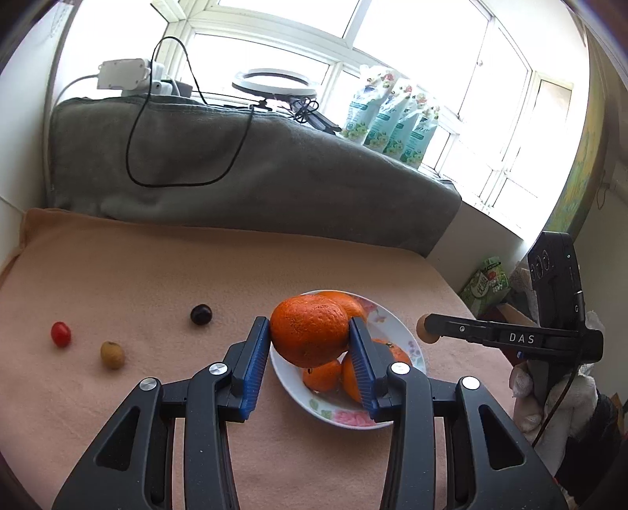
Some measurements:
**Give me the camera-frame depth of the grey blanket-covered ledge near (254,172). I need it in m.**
0.313m from the camera.

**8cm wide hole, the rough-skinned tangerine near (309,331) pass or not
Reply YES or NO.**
YES

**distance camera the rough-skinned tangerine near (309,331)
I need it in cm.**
Estimated at 10.4cm.

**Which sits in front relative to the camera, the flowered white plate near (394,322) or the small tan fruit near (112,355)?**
The nearer one is the small tan fruit.

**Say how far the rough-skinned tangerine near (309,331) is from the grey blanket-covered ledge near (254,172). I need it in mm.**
I get 271mm.

